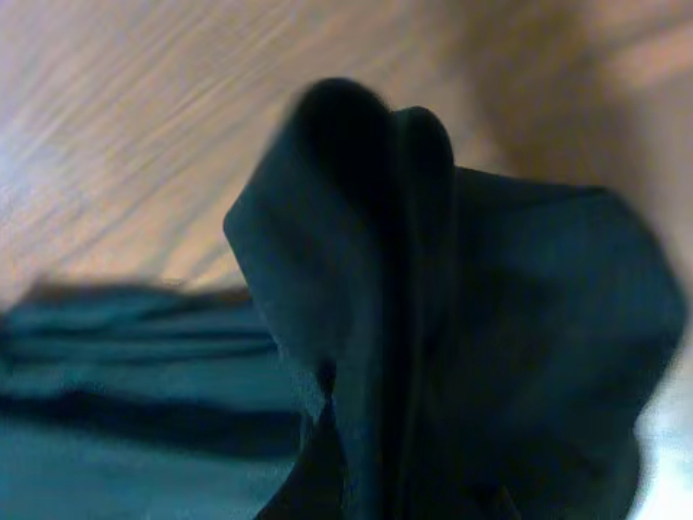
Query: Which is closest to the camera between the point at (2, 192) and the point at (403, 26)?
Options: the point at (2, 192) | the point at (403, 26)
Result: the point at (403, 26)
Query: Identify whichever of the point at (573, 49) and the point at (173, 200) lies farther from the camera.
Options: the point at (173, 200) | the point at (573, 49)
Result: the point at (173, 200)
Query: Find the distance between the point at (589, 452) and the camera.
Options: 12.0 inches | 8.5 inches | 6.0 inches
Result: 8.5 inches
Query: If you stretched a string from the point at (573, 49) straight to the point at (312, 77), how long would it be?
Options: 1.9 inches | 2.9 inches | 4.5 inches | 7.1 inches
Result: 4.5 inches
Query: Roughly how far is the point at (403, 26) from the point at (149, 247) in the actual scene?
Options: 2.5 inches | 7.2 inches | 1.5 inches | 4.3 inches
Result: 7.2 inches
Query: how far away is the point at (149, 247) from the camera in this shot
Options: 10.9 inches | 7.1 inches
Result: 10.9 inches
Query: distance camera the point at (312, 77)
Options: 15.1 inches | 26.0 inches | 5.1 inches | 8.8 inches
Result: 8.8 inches
